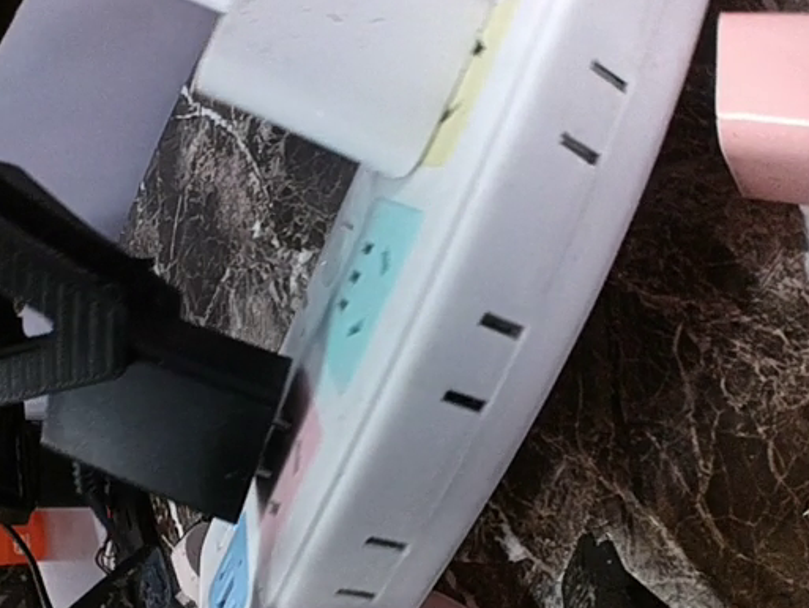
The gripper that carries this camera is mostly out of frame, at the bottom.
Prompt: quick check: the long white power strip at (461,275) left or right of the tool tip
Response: Right, no doubt.

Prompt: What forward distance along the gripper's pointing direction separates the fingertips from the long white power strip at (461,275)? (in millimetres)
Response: Something like 6 millimetres.

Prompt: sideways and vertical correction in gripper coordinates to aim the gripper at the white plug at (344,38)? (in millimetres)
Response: To line the gripper up with the white plug at (344,38) in its own frame, it should move 4 millimetres to the left and 91 millimetres up.

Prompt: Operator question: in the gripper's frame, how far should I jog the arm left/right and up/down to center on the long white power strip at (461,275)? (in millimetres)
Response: It's 13 millimetres to the right and 59 millimetres up in the gripper's frame.

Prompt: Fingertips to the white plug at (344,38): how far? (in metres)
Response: Approximately 0.097 metres.

